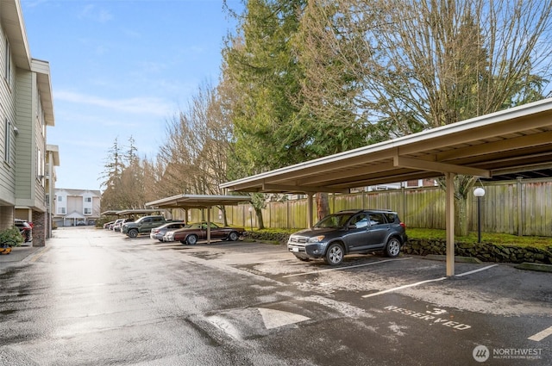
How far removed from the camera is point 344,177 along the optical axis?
12.5m

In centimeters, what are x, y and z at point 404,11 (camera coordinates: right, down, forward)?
(382, -508, 1055)

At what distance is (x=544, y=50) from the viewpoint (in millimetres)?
9859

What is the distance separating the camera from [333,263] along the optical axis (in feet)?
35.7

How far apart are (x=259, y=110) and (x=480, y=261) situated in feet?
36.9

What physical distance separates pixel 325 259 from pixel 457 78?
21.6 ft

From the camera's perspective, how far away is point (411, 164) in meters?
8.59

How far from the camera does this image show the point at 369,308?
626cm

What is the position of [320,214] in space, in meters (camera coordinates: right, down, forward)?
(2.31, 1.66, 18.56)

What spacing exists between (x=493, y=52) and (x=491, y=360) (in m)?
9.43

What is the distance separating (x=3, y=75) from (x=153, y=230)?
543 inches

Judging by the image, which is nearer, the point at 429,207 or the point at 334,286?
the point at 334,286

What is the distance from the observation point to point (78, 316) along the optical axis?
6.07 meters

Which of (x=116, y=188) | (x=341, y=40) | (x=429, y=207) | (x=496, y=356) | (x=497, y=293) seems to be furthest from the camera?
(x=116, y=188)

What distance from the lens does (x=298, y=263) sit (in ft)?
37.7

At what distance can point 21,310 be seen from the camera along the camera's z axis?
6449 millimetres

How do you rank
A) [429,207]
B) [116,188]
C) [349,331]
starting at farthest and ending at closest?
[116,188], [429,207], [349,331]

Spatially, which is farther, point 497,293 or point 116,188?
point 116,188

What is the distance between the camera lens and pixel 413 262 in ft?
37.2

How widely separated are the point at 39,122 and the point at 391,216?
19099mm

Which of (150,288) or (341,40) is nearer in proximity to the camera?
(150,288)

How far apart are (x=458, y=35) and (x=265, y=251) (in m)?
10.7

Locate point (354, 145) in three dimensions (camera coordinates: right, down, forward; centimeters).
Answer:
(329, -158, 1484)
